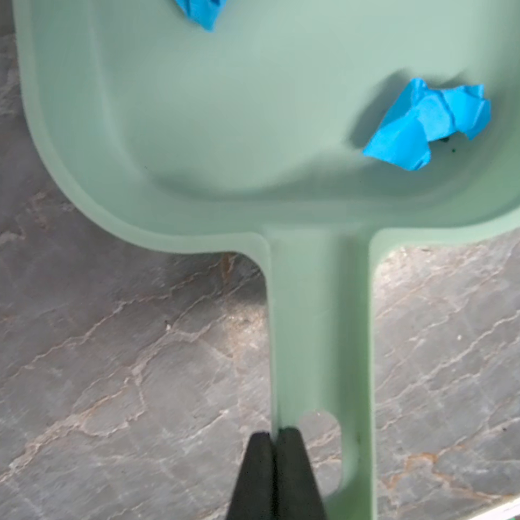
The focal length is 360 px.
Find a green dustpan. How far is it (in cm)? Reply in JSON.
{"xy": [201, 136], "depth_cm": 11.5}
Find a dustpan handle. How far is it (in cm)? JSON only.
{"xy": [319, 264], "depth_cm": 9.5}
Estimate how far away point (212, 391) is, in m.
0.146
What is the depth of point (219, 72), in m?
0.111
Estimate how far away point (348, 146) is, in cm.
11.7
